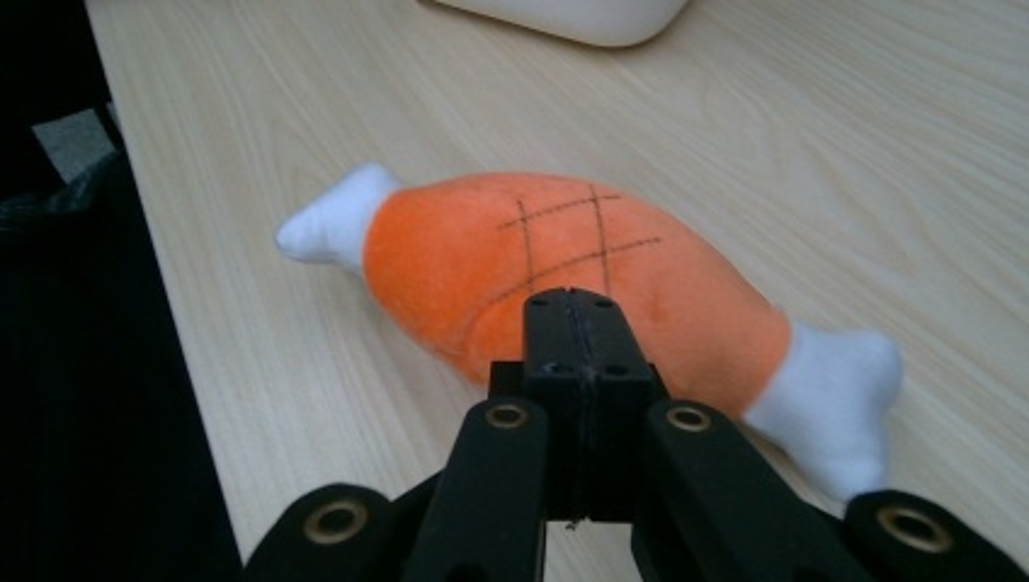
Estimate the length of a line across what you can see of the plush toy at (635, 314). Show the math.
Real size: about 18.2 cm
Opposite edges: (303, 208), (895, 398)
Size in the image = sqrt((895 - 303)^2 + (398 - 208)^2) = 622 px
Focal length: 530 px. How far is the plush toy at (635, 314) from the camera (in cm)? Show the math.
Depth = focal length * real size / size in the image = 530 * 18.2 / 622 = 15.5 cm
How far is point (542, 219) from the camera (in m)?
0.150
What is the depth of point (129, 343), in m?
0.268
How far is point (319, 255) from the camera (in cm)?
17.3
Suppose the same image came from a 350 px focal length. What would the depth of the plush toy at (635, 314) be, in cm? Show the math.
Depth = focal length * real size / size in the image = 350 * 18.2 / 622 = 10.2 cm
